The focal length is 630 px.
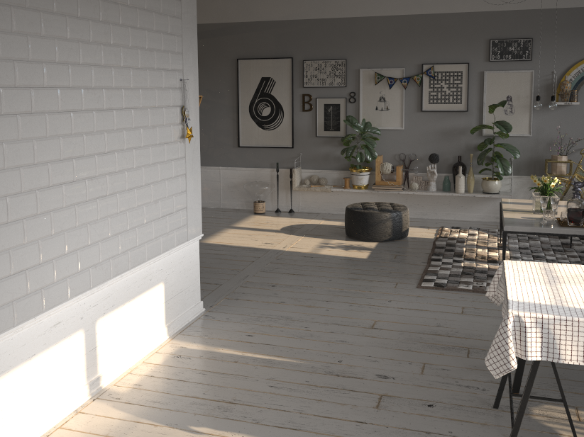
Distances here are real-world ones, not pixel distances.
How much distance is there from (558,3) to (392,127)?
2456 millimetres

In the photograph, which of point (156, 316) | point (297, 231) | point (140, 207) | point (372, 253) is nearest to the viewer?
point (140, 207)

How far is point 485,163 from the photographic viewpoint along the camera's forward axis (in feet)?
25.5

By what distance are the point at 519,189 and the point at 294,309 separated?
421 cm

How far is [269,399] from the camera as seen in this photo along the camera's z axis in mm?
3478

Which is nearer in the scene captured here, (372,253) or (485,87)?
(372,253)

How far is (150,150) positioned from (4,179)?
4.13 ft

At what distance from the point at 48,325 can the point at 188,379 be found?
92 cm

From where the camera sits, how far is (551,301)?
261cm

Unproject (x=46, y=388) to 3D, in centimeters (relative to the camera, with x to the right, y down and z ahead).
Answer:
(-121, 84, 318)

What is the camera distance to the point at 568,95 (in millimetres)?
7310

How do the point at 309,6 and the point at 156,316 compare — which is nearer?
the point at 156,316

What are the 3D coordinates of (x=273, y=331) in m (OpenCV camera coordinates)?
(-0.13, 0.78, 4.42)

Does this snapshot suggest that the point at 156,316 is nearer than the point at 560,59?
Yes

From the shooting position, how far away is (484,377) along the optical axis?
3.71 metres

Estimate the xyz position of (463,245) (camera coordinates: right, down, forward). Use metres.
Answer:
(1.82, 0.28, 6.70)

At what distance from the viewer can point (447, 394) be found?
3521 mm

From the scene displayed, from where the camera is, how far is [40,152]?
2.95m

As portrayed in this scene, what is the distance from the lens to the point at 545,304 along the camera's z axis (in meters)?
2.57

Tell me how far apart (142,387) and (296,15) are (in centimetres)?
595

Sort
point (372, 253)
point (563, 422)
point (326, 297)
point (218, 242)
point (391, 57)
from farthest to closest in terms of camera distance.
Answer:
point (391, 57) → point (218, 242) → point (372, 253) → point (326, 297) → point (563, 422)

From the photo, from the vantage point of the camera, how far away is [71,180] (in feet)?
10.5

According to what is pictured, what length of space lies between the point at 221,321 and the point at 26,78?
2378 millimetres
